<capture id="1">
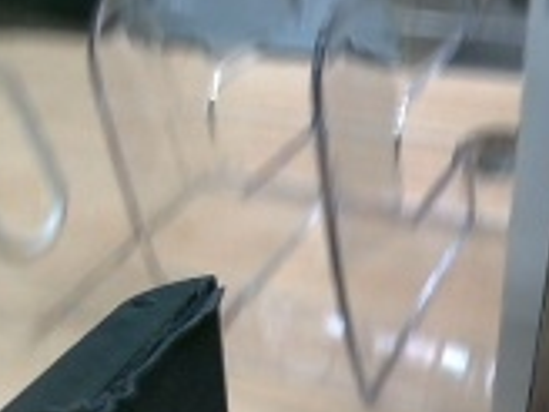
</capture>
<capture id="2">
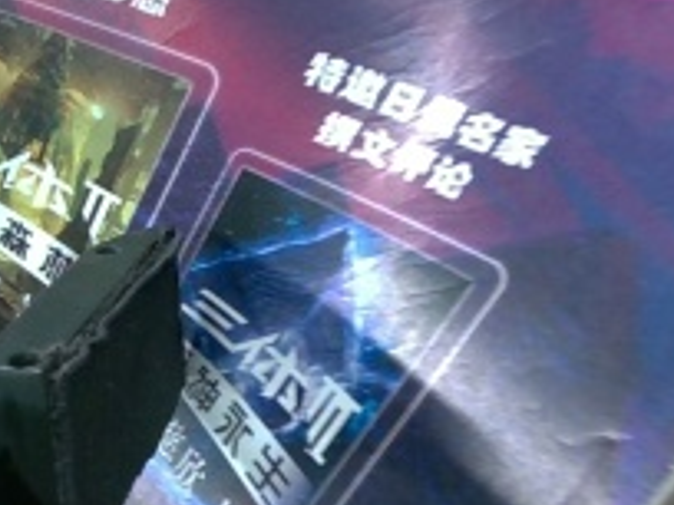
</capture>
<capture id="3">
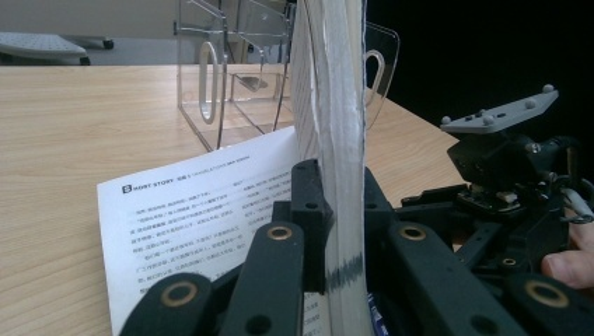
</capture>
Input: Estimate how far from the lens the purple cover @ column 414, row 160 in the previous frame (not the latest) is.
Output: 95 millimeters
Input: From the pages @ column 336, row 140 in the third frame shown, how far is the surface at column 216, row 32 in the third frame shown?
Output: 229 millimeters
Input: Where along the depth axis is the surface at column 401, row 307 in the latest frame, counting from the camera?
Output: 65 millimeters
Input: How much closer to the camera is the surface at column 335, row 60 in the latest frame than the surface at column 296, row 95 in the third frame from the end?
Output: 395 millimeters
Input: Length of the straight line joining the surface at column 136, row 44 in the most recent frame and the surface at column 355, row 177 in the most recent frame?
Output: 2399 millimeters
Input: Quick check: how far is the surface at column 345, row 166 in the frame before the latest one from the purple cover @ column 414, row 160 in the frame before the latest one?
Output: 10 millimeters
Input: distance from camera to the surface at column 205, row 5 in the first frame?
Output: 301 millimeters
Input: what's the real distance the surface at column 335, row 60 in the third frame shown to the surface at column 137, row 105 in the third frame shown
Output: 365 millimeters
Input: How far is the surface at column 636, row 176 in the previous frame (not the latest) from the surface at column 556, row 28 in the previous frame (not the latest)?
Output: 21 millimeters
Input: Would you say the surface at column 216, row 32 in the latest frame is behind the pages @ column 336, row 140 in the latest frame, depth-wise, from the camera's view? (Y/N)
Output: Y
